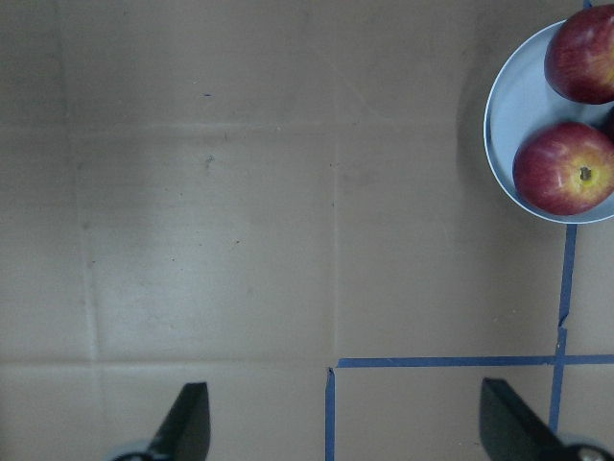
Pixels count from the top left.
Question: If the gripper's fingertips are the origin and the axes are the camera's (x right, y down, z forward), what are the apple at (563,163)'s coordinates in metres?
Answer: [0.193, -0.113, 0.197]

